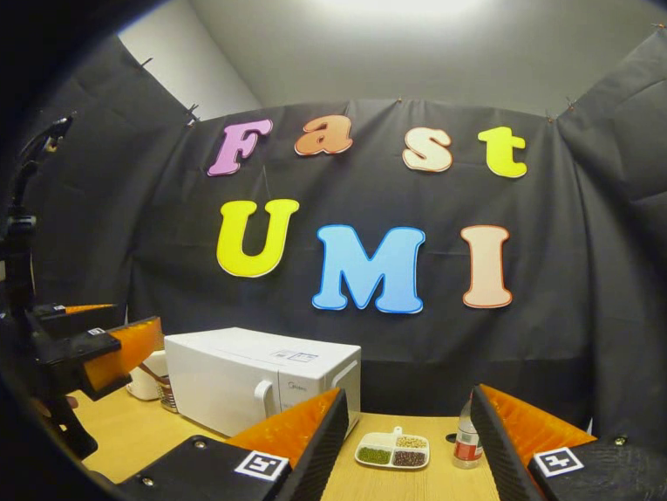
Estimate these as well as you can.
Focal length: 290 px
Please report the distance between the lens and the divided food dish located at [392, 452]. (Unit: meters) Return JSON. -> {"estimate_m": 0.436}
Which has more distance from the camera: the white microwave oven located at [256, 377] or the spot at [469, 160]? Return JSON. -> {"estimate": "spot at [469, 160]"}
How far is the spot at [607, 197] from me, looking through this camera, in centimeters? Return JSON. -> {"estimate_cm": 55.8}
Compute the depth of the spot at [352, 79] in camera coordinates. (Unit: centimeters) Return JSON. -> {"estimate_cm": 206.6}
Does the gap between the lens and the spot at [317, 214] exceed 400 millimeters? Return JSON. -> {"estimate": true}
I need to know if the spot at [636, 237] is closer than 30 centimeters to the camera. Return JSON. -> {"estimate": false}
